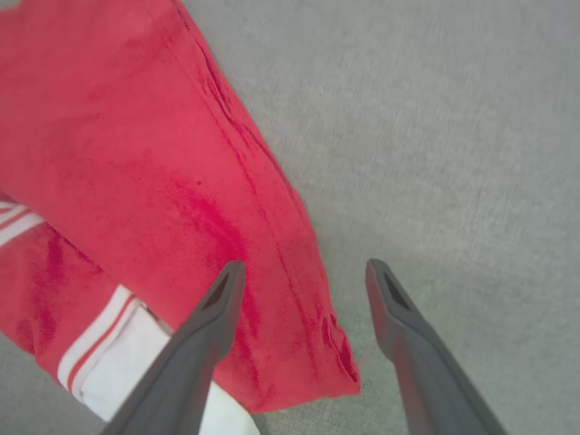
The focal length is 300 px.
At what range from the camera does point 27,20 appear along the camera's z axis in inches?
7.93

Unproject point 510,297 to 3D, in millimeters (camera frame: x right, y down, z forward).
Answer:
(126, 46, 163)

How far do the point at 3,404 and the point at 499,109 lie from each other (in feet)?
1.21

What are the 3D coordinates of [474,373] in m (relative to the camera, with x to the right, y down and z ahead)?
(0.101, 0.085, 0.157)

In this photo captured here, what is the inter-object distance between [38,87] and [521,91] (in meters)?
0.33

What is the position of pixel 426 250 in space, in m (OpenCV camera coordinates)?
(0.079, 0.019, 0.170)

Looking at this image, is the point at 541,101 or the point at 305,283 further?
the point at 541,101

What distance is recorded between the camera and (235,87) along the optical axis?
19.8cm

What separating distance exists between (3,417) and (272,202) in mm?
208

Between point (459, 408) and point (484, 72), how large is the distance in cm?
22.9

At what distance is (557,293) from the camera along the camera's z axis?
0.537 feet

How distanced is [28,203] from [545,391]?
298mm

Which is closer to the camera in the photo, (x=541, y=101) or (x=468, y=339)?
(x=468, y=339)

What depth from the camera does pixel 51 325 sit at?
0.14m

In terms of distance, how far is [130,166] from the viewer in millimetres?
174

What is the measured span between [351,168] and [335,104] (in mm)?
46

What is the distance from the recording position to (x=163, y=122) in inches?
7.20

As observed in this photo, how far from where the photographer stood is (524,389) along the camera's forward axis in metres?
0.15

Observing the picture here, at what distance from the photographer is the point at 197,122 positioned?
0.18 metres

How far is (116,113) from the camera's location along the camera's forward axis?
0.18 meters

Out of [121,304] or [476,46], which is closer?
[121,304]
